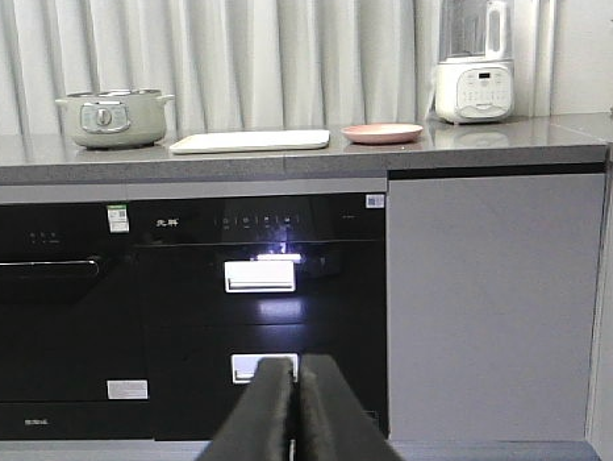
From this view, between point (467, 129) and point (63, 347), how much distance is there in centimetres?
115.5

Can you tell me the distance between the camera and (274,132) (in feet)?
6.277

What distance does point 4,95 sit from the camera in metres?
2.085

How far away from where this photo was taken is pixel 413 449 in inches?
64.76

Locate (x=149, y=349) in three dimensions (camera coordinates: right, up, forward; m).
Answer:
(-0.382, -0.290, 1.578)

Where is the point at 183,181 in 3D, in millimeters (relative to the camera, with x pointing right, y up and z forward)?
(-275, 110, 1458)

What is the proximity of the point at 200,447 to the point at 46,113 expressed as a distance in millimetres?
1165

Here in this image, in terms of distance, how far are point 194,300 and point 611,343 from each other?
0.933 metres

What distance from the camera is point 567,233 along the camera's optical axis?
144.3cm

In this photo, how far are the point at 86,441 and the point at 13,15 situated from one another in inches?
51.04

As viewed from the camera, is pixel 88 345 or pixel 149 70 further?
pixel 149 70

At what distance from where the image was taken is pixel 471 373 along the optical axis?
5.143ft

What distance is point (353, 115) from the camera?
2012 millimetres

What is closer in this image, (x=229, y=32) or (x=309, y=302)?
(x=309, y=302)

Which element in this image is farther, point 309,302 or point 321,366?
point 309,302

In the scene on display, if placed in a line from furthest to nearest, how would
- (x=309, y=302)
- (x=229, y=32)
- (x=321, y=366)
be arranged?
(x=229, y=32) → (x=309, y=302) → (x=321, y=366)

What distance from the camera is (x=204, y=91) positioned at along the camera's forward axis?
204.8cm

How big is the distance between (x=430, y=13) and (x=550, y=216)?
80.1 cm

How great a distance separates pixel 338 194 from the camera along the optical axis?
4.758 ft

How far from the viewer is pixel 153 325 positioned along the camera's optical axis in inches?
61.43

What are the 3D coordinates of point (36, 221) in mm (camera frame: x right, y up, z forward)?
(-622, 19, 1502)

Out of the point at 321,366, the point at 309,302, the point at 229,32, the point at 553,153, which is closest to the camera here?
the point at 321,366

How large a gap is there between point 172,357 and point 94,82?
0.976 m
